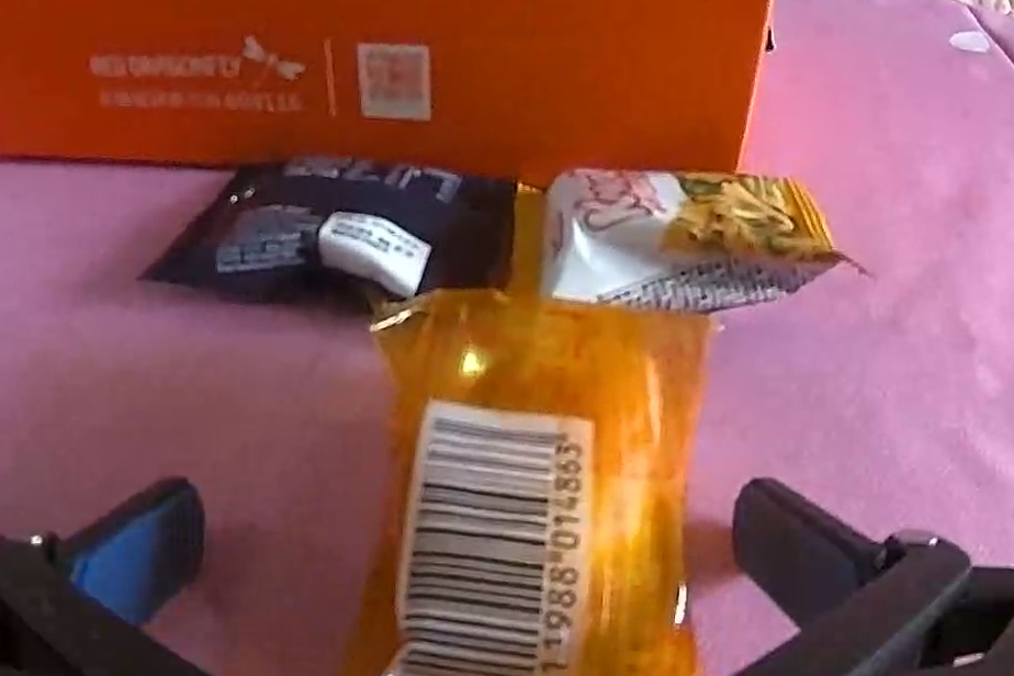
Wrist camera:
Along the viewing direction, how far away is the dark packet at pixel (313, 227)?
It's about 19.0 cm away.
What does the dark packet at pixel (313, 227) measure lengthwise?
8.4 cm, roughly.
